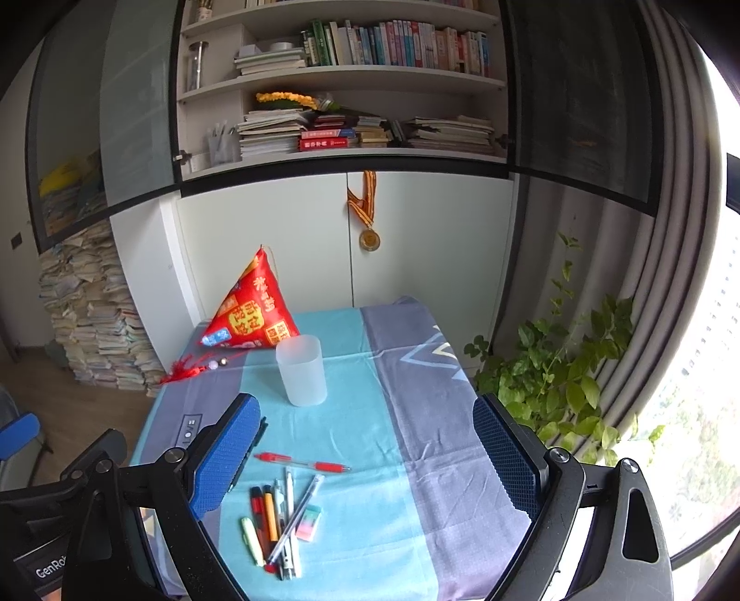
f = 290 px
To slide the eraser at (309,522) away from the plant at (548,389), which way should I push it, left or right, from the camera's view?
left
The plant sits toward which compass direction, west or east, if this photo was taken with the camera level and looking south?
west
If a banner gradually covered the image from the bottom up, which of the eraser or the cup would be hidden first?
the eraser
